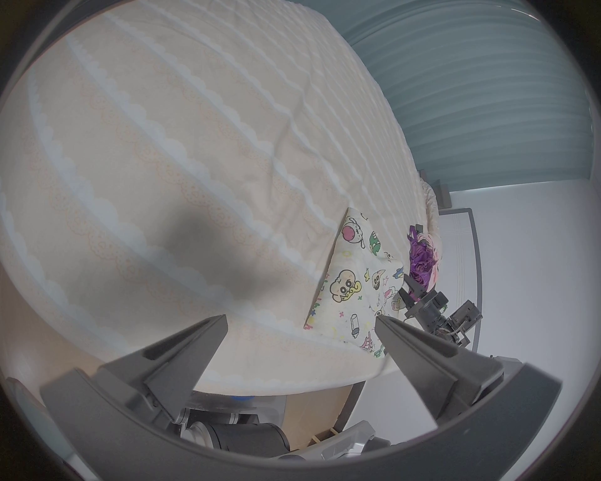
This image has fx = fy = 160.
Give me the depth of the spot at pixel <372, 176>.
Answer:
Roughly 377 mm.
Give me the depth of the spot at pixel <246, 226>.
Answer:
Roughly 151 mm.
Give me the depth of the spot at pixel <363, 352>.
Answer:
Roughly 300 mm.
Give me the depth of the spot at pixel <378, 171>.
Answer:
Roughly 413 mm.
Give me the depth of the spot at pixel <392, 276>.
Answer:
Roughly 311 mm.
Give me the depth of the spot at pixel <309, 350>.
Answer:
Roughly 194 mm.
